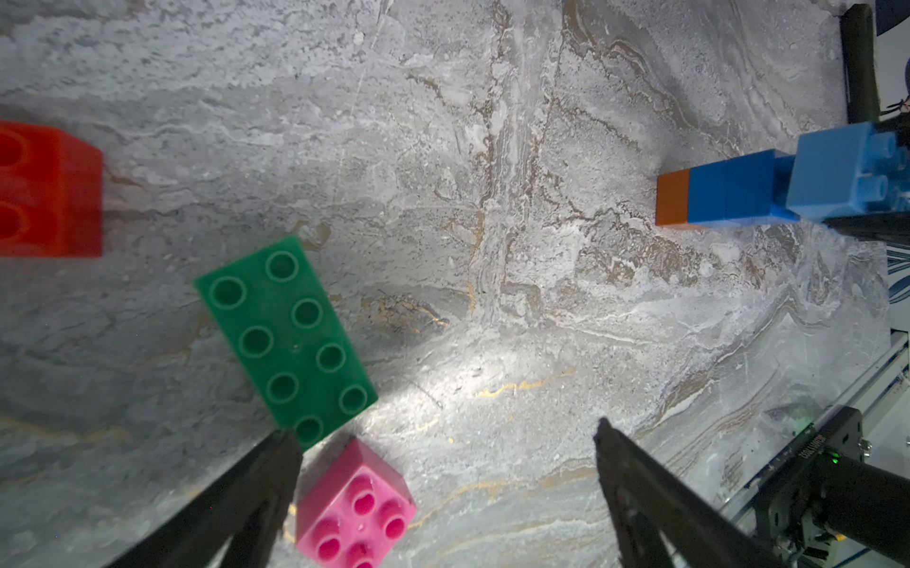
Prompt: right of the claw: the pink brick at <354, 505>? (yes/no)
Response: No

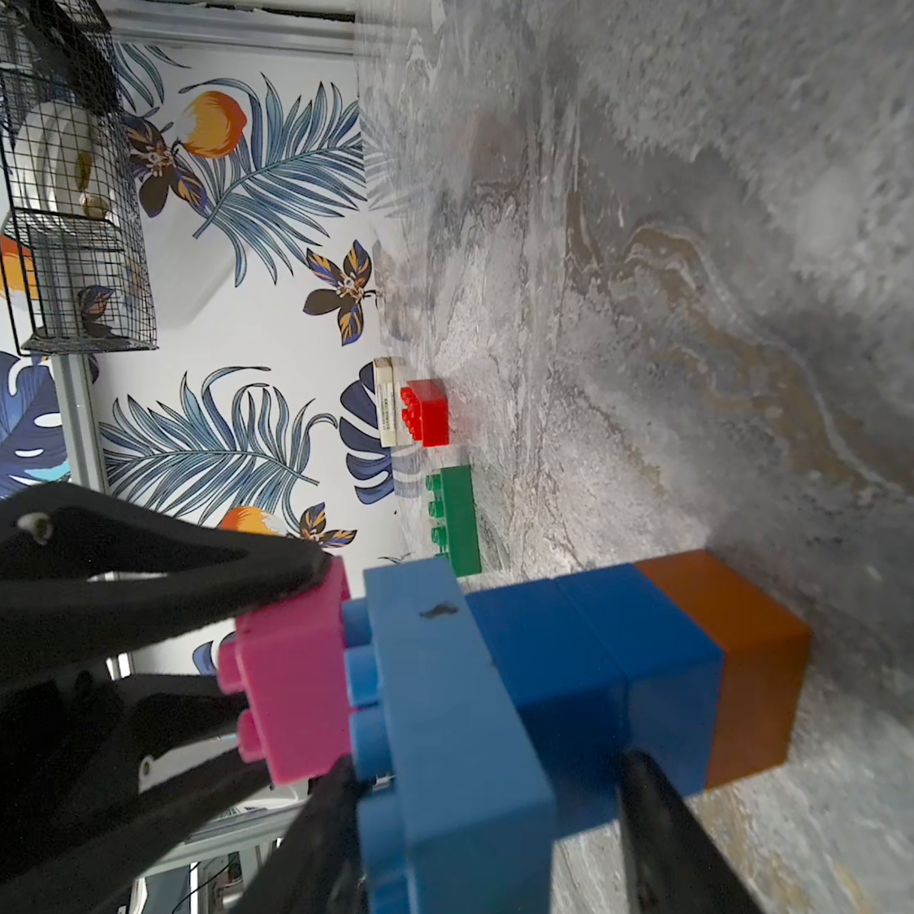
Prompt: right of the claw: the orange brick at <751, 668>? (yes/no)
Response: Yes

